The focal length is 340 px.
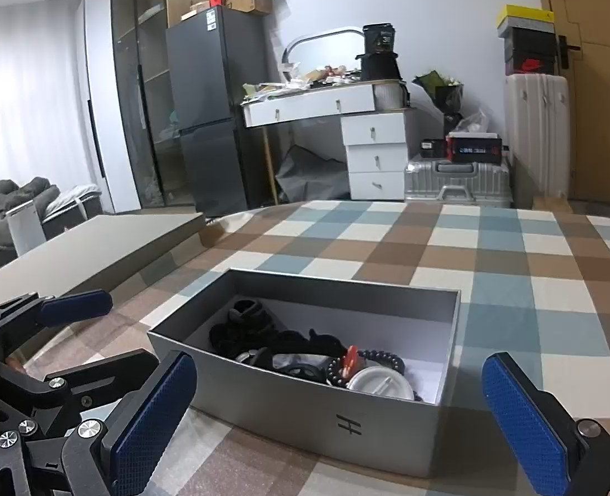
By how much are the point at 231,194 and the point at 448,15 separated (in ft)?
5.856

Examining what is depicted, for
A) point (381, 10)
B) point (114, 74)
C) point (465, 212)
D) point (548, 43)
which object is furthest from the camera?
point (114, 74)

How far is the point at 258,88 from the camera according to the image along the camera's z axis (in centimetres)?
202.0

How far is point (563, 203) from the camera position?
1.190 m

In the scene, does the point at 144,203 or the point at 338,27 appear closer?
the point at 338,27

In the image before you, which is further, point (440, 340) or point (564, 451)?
point (440, 340)

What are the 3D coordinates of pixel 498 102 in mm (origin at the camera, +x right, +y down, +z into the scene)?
(1088, -852, 1616)

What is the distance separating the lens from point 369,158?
1.741m

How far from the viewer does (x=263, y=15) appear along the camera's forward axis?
206.6 cm

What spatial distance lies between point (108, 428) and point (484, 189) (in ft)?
4.892

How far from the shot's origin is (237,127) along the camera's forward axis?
2.016m

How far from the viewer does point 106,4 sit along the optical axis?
210.1 centimetres

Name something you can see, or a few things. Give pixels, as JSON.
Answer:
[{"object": "dark beaded bracelet", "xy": [380, 358]}]

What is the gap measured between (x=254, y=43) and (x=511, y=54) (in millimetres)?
1647

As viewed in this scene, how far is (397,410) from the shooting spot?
5.05 inches

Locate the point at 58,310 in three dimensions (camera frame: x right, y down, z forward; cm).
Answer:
(-16.3, 3.9, 17.8)

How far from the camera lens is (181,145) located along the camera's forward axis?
7.290 feet

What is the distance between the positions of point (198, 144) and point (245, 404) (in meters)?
2.232
